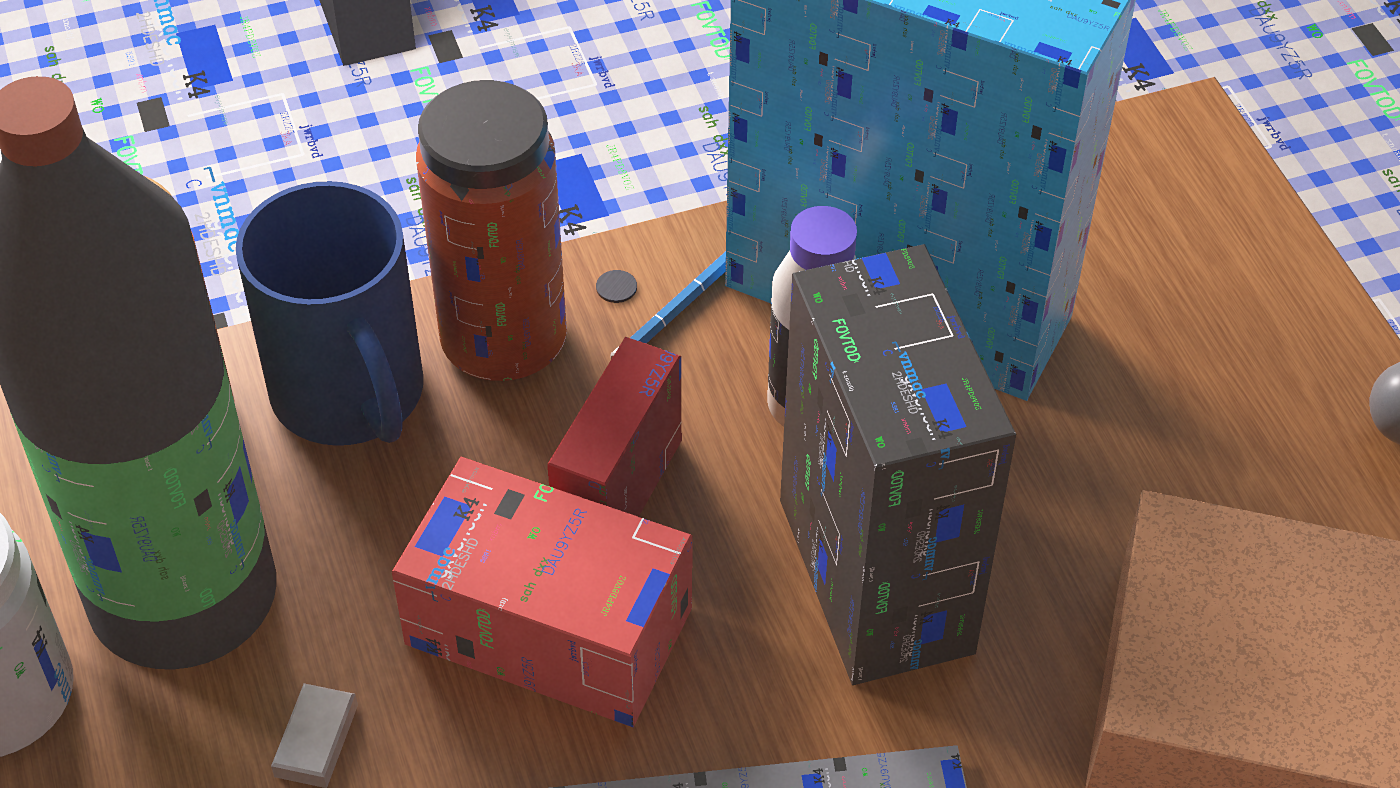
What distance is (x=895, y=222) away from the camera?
1083 millimetres

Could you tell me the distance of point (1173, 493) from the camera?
1099 mm

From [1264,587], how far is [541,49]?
1.713 meters

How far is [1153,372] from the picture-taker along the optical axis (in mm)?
1146

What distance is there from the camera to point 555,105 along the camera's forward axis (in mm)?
2524

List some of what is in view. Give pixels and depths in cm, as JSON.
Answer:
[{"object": "box", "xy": [545, 590], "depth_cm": 99.1}]

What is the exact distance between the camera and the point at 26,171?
32.48 inches

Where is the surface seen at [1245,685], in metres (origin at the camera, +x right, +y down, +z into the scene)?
(0.229, 0.122, 0.957)

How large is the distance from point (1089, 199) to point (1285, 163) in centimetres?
146.8

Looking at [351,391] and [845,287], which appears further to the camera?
[351,391]

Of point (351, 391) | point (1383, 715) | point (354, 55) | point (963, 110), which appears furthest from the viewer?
point (354, 55)

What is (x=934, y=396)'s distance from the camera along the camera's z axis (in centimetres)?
92.4

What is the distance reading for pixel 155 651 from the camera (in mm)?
1024

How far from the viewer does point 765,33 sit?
103.3cm

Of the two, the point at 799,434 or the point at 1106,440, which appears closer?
the point at 799,434

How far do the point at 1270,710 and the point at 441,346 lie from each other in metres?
0.444

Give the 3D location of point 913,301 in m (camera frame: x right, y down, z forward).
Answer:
(0.089, -0.039, 0.956)

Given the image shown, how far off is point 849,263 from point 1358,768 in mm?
295
